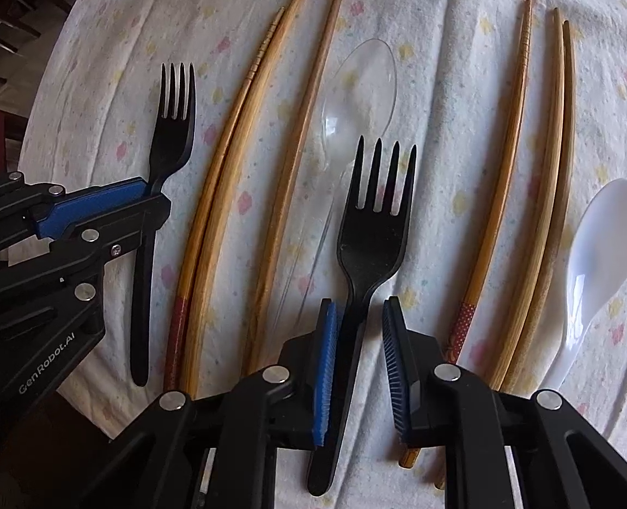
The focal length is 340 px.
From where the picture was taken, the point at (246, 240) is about 143mm away.
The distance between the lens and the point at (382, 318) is 129mm.
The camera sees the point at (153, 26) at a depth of 154mm.
